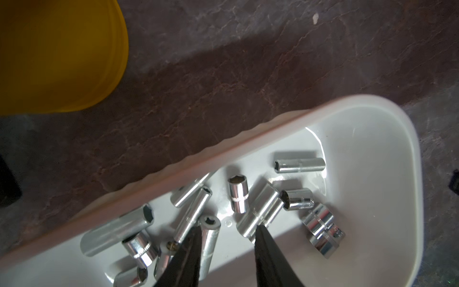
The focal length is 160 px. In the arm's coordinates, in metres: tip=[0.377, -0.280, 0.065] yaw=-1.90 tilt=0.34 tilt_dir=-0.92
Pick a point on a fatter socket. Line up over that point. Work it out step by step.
Fatter socket: pixel (260, 211)
Going straight down, the gripper lands at: (217, 193)
Offset right in the image: about 0.037 m
Offset up in the image: about -0.017 m
Image right, in the arm's axes = (cos(yaw), sin(yaw)) = (cos(-1.90), sin(-1.90)) = (-0.323, -0.946)
Image up, in the arm's axes = (-sin(yaw), cos(yaw)) = (0.946, -0.323)
Move = offset right * image right + offset up * image up = 0.037 * (-0.323, -0.946) + (-0.017) * (0.946, -0.323) = (-0.028, -0.030) m
Goal = tip + move = (0.377, -0.280) + (-0.028, -0.030) = (0.349, -0.310) m
Distance to move = sqrt((-0.028)^2 + (-0.030)^2) = 0.041 m
Lined up before the move (within 0.02 m)? 0.041 >= 0.02, so no
